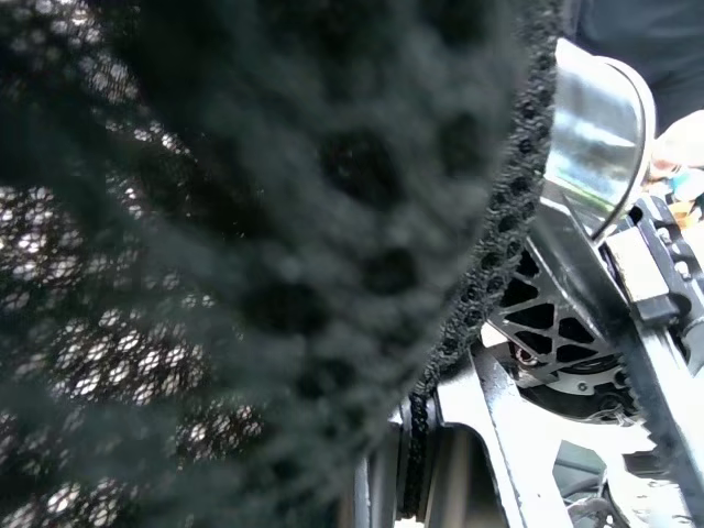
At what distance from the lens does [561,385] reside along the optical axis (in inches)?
4.15

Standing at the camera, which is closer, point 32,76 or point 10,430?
point 32,76

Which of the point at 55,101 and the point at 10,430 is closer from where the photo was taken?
the point at 55,101

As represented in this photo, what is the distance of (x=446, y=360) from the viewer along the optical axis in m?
0.073

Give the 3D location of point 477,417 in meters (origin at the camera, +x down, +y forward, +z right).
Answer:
(0.023, 0.065, 0.019)

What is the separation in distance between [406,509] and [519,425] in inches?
0.93

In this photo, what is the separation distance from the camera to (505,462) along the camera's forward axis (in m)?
0.061

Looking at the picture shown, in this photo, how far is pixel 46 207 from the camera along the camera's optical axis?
5.5 centimetres

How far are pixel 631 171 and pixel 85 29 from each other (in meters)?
0.090

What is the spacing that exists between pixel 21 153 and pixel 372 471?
6.4cm

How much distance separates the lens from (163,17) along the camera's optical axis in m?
0.073

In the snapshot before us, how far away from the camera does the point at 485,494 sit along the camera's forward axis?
6.1 centimetres

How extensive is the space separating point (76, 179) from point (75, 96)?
1.0cm

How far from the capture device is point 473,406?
67mm

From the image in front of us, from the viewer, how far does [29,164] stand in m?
0.054

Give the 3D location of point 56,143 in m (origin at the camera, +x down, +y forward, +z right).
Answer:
(-0.015, 0.054, -0.037)

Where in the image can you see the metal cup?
(593, 136)
